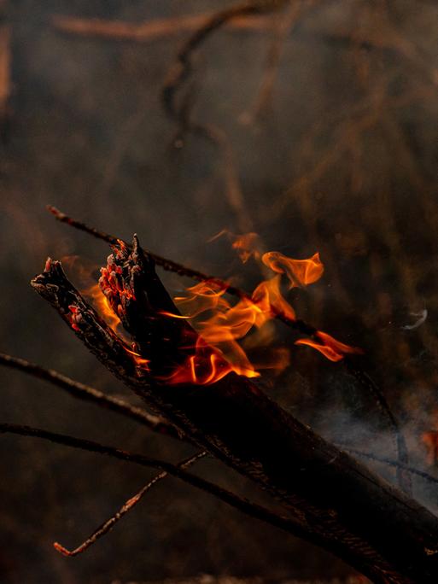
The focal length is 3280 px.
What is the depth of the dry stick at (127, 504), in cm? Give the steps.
Edge pixels: (57, 552), (206, 454)
Real size ≈ 18.8 cm
Apparent size = √((206 − 57)² + (552 − 454)²) = 178 px
Depth = focal length × real size / apparent size = 3280 × 18.8 / 178 = 346.4 cm
